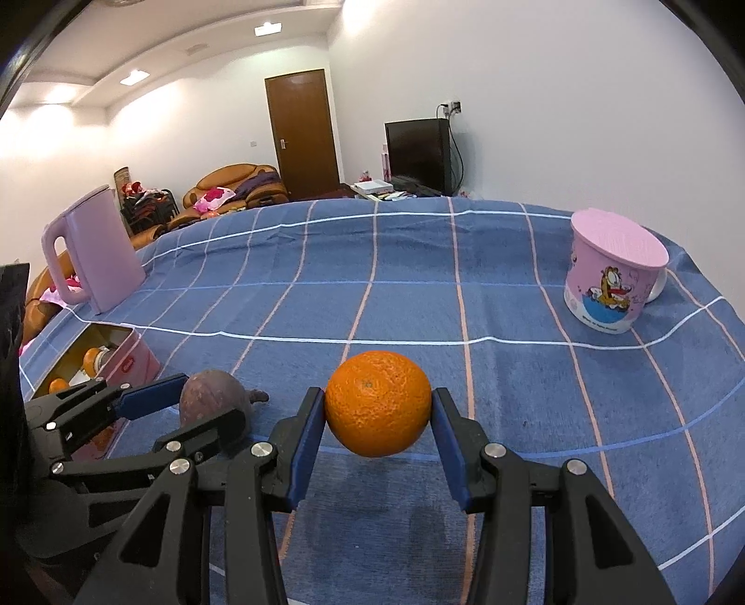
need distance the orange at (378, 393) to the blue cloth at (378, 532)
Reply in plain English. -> The orange at (378, 393) and the blue cloth at (378, 532) are 74 millimetres apart.
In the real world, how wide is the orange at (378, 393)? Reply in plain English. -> To fit around the orange at (378, 393), the fingers should spread 42 millimetres.
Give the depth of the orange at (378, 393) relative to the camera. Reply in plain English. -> From the viewpoint of this photo, the orange at (378, 393) is 104 millimetres away.
